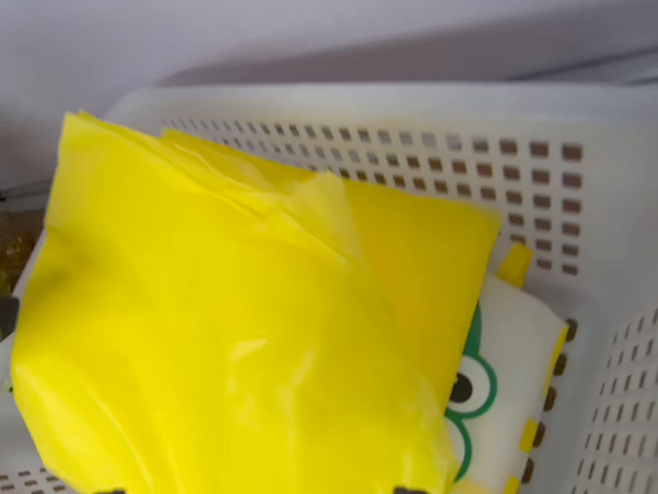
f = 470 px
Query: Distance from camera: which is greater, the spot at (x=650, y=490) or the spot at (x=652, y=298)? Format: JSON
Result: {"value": "spot at (x=652, y=298)"}
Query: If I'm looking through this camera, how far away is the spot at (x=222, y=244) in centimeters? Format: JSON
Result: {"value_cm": 18.0}
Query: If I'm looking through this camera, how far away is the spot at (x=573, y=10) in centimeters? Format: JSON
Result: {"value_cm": 26.2}
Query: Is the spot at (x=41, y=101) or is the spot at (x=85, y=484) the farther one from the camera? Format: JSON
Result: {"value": "spot at (x=41, y=101)"}
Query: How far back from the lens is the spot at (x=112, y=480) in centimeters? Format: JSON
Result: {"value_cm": 17.9}
